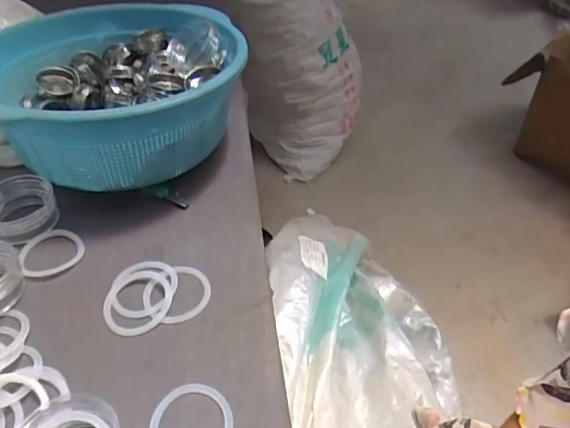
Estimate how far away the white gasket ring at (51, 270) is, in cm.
44.8
